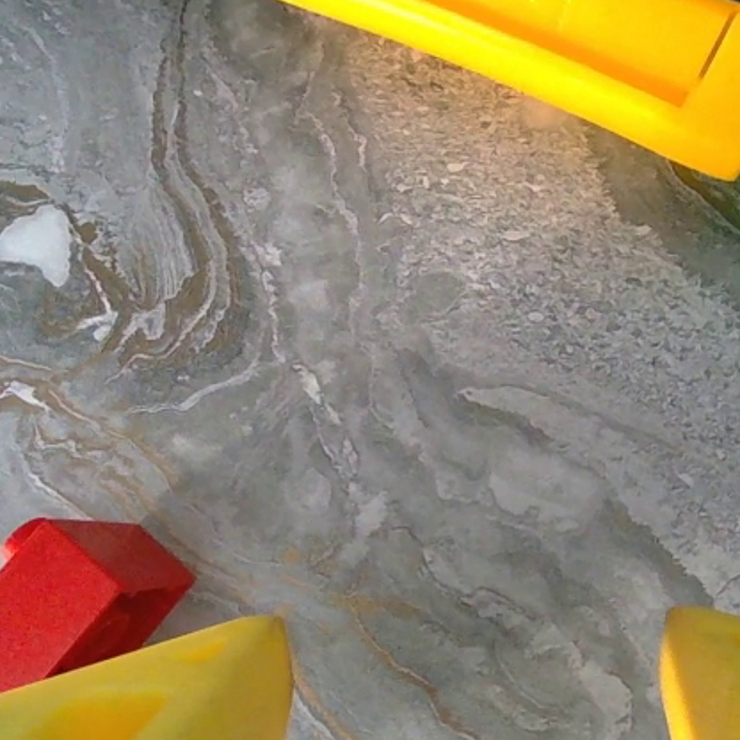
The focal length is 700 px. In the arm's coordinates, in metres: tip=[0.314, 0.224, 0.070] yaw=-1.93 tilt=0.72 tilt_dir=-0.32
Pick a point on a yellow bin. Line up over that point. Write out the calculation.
Yellow bin: at (685, 70)
Spot straight below the gripper: (484, 622)
Offset right in the image: about 0.040 m
Offset up in the image: about 0.097 m
Image right, in the arm's axes = (cos(yaw), sin(yaw)) = (cos(-1.93), sin(-1.93)) = (-0.352, -0.936)
Image up, in the arm's axes = (-sin(yaw), cos(yaw)) = (0.936, -0.352)
Move = offset right * image right + offset up * image up = 0.040 * (-0.352, -0.936) + 0.097 * (0.936, -0.352) = (0.077, -0.072) m
Goal = tip + move = (0.314, 0.224) + (0.077, -0.072) = (0.391, 0.152) m
Distance to move = sqrt(0.077^2 + (-0.072)^2) = 0.105 m
Lined up before moving (within 0.02 m)? 0.105 >= 0.02, so no
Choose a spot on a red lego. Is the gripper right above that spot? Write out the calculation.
Red lego: at (80, 595)
Spot straight below the gripper: (484, 622)
Offset right in the image: about -0.068 m
Offset up in the image: about 0.008 m
Image right, in the arm's axes = (cos(yaw), sin(yaw)) = (cos(-1.93), sin(-1.93)) = (-0.352, -0.936)
Image up, in the arm's axes = (-sin(yaw), cos(yaw)) = (0.936, -0.352)
Move = offset right * image right + offset up * image up = -0.068 * (-0.352, -0.936) + 0.008 * (0.936, -0.352) = (0.031, 0.061) m
Goal = tip + move = (0.314, 0.224) + (0.031, 0.061) = (0.345, 0.285) m
Distance to move = sqrt(0.031^2 + 0.061^2) = 0.068 m
Lined up (within 0.02 m)? 0.068 >= 0.02, so no
